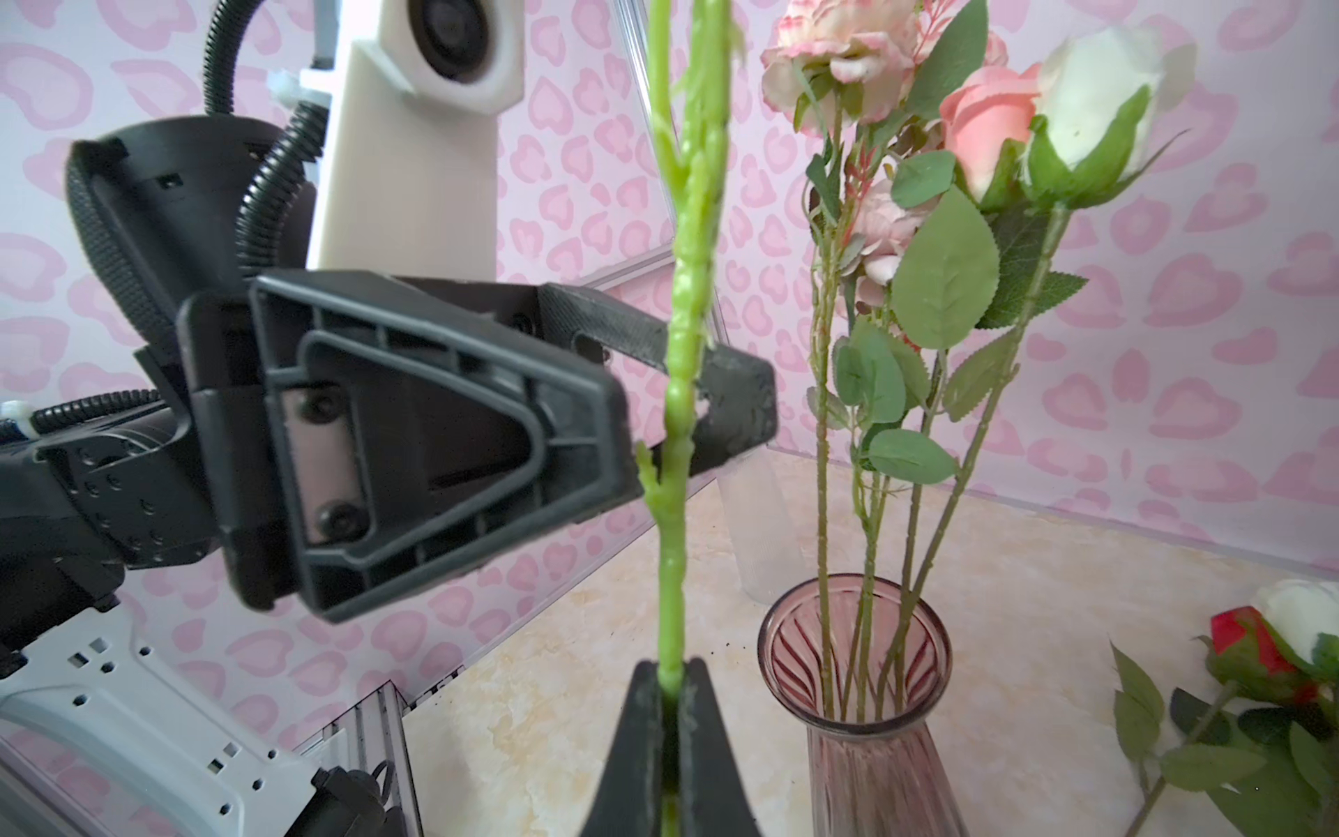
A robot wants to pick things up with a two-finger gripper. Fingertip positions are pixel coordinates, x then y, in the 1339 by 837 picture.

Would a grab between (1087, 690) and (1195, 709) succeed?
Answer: Yes

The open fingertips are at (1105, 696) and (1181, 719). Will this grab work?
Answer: Yes

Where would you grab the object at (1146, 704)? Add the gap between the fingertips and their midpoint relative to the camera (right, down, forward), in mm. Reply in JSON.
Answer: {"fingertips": [[1103, 703], [1183, 721]], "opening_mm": 44, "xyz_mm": [364, 208, 356]}

